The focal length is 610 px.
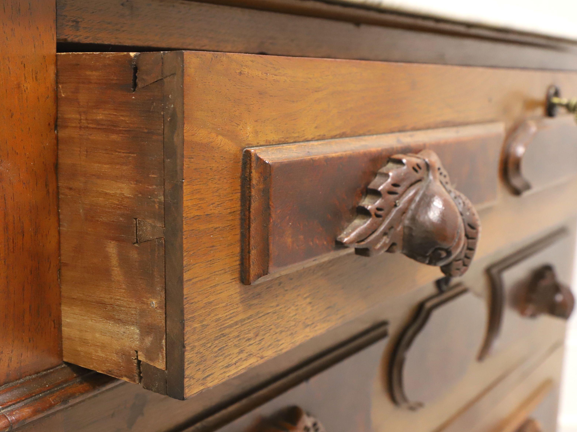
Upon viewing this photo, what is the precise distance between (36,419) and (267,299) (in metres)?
0.13

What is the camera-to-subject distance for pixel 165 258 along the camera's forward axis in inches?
10.9

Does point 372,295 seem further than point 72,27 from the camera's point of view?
Yes

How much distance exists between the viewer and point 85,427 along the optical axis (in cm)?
35

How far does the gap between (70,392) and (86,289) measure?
0.06 metres

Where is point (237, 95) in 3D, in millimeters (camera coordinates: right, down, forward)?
(-24, -57, 289)

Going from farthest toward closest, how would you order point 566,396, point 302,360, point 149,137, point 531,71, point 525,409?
point 566,396, point 525,409, point 531,71, point 302,360, point 149,137

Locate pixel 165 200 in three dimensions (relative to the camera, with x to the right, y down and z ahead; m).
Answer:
(-0.05, -0.01, 0.27)

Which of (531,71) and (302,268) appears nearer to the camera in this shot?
(302,268)

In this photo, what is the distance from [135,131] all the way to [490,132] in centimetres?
34

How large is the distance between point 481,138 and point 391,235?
0.56ft

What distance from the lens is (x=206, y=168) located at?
0.28m

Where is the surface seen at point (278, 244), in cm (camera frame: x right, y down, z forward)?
(-1, 1, 31)

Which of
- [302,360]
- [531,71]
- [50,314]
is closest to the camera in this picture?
[50,314]

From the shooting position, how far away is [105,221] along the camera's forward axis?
0.30 metres

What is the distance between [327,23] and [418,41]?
0.37 ft

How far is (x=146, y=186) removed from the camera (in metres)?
0.28

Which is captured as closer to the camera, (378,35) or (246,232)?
(246,232)

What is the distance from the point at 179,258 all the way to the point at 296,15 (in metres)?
0.20

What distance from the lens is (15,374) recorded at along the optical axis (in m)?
0.31

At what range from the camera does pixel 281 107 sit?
12.5 inches

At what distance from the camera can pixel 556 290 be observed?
33.4 inches

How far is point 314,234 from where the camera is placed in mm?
338
